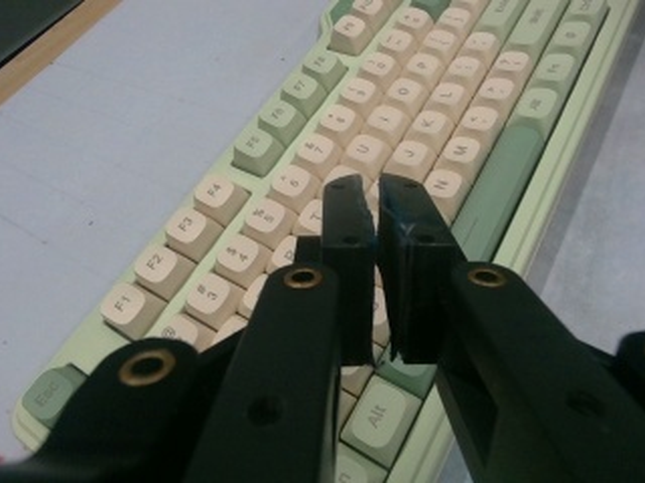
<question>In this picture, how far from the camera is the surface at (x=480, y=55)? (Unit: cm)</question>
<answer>I'd say 20.2 centimetres.</answer>
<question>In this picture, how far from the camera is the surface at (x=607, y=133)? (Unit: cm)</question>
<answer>I'd say 19.6 centimetres.</answer>
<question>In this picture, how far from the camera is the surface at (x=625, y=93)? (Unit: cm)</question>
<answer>I'd say 20.4 centimetres.</answer>
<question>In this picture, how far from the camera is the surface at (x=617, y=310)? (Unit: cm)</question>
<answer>I'd say 15.5 centimetres.</answer>
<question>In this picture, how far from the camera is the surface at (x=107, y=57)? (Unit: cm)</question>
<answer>I'd say 34.7 centimetres.</answer>
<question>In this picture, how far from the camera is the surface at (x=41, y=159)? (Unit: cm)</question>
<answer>I'd say 29.7 centimetres.</answer>
